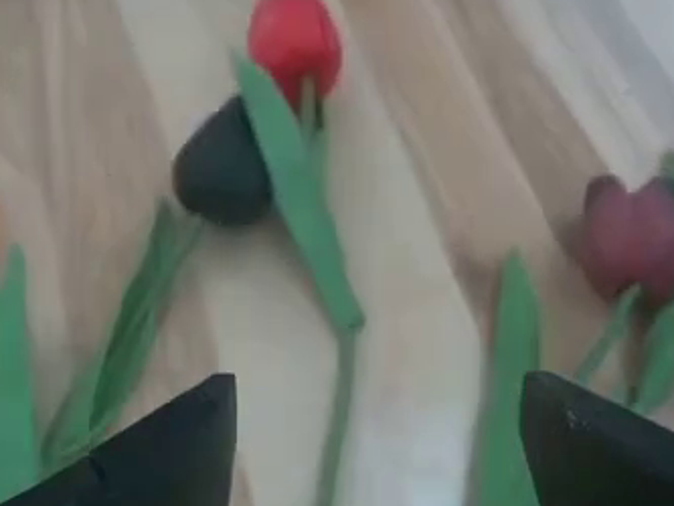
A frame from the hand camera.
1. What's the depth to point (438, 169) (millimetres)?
258 mm
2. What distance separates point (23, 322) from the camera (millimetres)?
205 mm
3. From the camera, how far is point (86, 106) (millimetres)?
257 mm
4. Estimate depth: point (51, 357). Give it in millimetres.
206 mm
